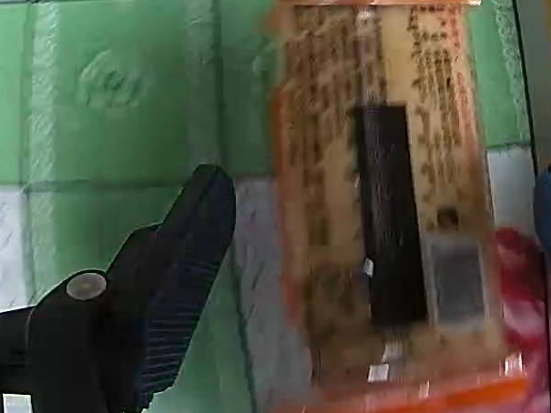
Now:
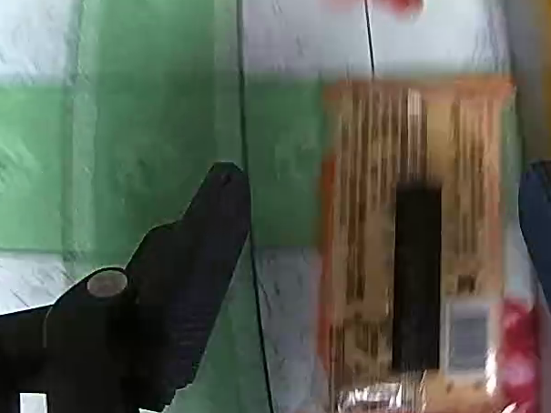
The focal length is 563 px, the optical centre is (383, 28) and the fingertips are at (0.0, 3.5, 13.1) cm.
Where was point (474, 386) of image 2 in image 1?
[472, 337]
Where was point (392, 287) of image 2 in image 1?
[361, 227]
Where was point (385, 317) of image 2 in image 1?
[358, 263]
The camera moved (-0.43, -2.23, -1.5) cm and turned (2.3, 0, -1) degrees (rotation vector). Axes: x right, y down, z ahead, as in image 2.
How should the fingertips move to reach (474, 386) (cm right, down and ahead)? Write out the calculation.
Same point in image 1: (472, 337)
Lens distortion: too large to triangulate
Estimated depth ~ 14.7 cm
Right of the camera ~ 2.8 cm
Down from the camera ~ 11.1 cm
From the fingertips = (right, down, depth) - fingertips = (2.8, 11.1, 14.7) - (0.0, 3.5, 13.1) = (2.8, 7.6, 1.6) cm
Between the fingers? no
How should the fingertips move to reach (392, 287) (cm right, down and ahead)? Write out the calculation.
Same point in image 1: (361, 227)
Lens distortion: too large to triangulate
Estimated depth ~ 15.4 cm
Right of the camera ~ 0.3 cm
Down from the camera ~ 7.7 cm
From the fingertips = (right, down, depth) - fingertips = (0.3, 7.7, 15.4) - (0.0, 3.5, 13.1) = (0.3, 4.2, 2.3) cm
Between the fingers? no
